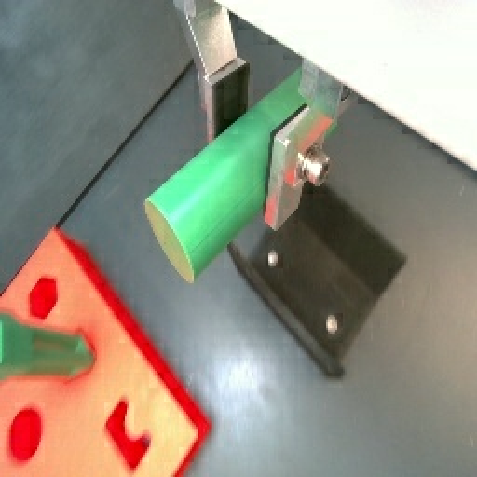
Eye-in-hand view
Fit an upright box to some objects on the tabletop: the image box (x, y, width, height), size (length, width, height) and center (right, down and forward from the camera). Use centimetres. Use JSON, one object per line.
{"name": "black metal bracket", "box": [229, 184, 175, 192], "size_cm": [11.6, 10.7, 6.4], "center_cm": [7.3, 1.9, 27.8]}

